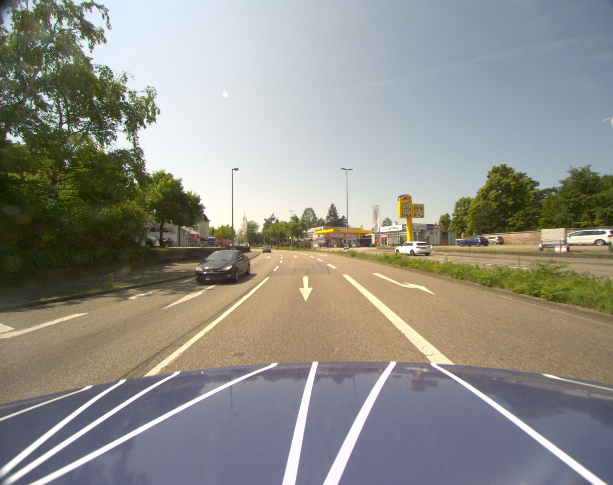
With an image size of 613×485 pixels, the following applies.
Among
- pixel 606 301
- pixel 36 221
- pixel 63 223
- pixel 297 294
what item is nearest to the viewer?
pixel 606 301

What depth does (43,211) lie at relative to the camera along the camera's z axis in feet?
36.3

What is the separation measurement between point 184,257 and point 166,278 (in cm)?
1140

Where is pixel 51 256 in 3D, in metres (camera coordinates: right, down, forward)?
(-11.70, 0.66, 11.13)

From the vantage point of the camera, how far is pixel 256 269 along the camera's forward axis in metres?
16.3

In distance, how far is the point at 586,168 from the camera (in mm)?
30721

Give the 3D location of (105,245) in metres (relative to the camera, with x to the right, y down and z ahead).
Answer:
(-11.95, 0.22, 14.25)

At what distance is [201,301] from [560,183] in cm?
4878

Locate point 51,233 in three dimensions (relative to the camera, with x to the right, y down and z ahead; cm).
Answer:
(-1185, -40, 1128)

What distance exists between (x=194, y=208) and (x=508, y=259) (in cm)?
2689

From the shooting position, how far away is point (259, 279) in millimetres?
11196

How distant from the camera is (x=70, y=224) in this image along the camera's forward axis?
11.8m

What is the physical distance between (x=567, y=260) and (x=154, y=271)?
26.1 metres

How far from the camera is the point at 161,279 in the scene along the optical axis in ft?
38.4

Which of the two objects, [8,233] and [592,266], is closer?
[8,233]

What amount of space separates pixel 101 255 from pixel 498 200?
67193 millimetres

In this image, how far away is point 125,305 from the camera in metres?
7.17

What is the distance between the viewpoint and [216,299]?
297 inches

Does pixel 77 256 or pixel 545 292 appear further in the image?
pixel 77 256

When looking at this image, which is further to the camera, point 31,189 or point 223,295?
point 31,189

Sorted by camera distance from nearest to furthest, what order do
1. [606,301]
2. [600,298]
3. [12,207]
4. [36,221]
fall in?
[606,301], [600,298], [12,207], [36,221]

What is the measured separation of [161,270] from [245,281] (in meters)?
8.12

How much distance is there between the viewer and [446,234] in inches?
2545
